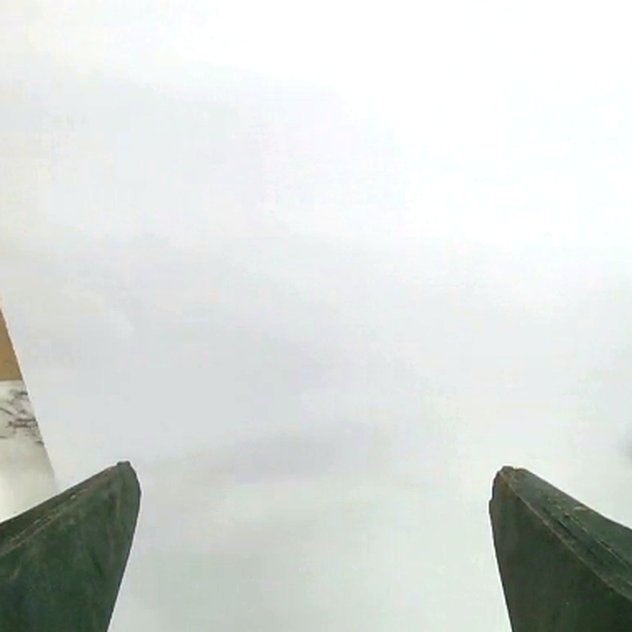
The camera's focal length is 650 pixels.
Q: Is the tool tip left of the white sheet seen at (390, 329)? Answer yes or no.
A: Yes.
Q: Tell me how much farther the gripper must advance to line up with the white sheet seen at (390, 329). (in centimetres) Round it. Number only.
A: 9
